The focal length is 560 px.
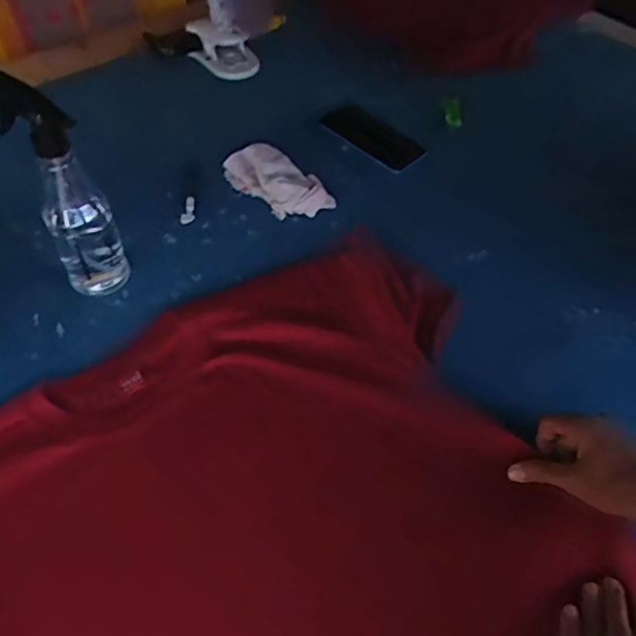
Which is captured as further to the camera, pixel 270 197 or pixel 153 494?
pixel 270 197

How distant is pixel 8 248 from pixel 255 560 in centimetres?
48.8

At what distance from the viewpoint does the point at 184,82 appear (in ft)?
3.129

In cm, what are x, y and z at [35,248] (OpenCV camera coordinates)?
(-35.0, -8.7, 68.9)

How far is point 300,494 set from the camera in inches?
20.18

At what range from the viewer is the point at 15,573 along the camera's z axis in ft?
1.502

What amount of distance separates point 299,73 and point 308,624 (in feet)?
2.758

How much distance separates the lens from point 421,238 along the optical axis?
3.330 feet

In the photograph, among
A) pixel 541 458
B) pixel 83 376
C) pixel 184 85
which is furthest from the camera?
pixel 184 85

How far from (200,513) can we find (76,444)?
5.41 inches

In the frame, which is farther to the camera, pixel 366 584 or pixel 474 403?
pixel 474 403

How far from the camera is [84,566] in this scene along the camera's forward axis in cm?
47.0

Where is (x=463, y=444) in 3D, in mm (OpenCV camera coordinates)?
(146, 127, 556)

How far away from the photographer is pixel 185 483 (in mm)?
507

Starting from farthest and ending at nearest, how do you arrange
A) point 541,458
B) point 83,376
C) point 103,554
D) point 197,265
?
point 197,265 > point 83,376 > point 541,458 > point 103,554

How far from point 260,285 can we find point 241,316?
65mm

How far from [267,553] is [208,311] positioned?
0.290 meters

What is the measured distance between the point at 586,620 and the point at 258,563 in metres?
0.274

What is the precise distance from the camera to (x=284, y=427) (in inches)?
21.57

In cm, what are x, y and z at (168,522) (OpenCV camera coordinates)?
(-13.3, 18.2, 49.4)

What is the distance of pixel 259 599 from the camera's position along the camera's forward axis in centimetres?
47.5

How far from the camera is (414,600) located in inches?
18.85

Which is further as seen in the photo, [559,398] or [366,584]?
[559,398]
